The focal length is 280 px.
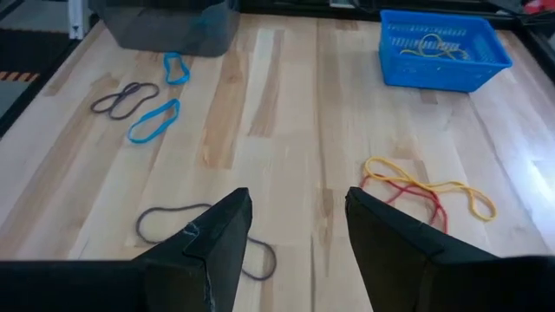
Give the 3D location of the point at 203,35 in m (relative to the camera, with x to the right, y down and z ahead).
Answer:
(-0.103, -0.168, 0.400)

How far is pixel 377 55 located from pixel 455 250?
433mm

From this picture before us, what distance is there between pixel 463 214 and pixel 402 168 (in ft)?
0.244

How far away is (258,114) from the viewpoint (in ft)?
1.183

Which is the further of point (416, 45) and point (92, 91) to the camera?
point (416, 45)

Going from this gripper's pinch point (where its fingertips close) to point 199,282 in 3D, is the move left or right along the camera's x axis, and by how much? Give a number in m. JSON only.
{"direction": "left", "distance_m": 0.025}

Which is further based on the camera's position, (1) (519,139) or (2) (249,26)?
(2) (249,26)

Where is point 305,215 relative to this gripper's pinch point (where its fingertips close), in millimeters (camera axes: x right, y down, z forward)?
(19, 43, 174)

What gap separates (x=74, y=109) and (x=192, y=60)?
0.555 feet

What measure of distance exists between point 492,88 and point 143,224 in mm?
487

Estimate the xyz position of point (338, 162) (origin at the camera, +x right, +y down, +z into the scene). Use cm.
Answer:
(7.1, 1.0, 32.2)

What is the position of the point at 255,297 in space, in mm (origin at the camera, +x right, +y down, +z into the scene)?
(-17, 122, 238)

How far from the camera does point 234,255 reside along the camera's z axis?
0.265 feet

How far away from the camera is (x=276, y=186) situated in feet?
0.988

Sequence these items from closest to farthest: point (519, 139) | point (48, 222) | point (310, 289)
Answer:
point (310, 289) → point (48, 222) → point (519, 139)

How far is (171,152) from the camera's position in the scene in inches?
12.70

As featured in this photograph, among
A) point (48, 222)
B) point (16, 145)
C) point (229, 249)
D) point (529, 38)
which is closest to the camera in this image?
point (229, 249)

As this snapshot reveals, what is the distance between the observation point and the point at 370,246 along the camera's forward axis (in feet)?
0.279

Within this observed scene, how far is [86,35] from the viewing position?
0.451 meters

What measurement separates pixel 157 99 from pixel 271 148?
0.170 metres

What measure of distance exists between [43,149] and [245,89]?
24.8cm

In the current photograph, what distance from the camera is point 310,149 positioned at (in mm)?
331

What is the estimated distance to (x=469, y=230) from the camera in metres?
0.279

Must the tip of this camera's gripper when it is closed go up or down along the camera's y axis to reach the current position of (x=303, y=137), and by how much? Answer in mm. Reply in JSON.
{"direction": "up", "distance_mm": 38}

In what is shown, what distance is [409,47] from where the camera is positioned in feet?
1.457

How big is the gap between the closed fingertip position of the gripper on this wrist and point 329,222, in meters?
0.182

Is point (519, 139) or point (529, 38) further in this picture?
point (529, 38)
